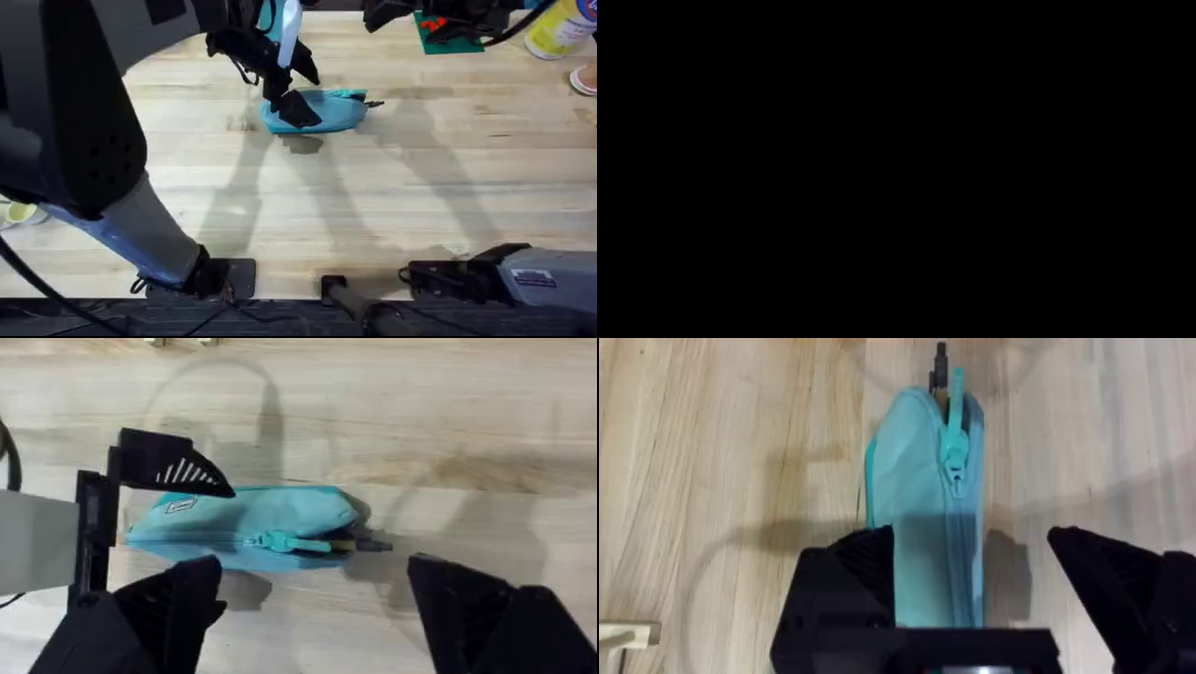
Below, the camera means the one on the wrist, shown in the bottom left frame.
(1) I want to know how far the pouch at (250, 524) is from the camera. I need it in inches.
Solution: ~14.9 in
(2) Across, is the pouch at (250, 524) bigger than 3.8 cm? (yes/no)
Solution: yes
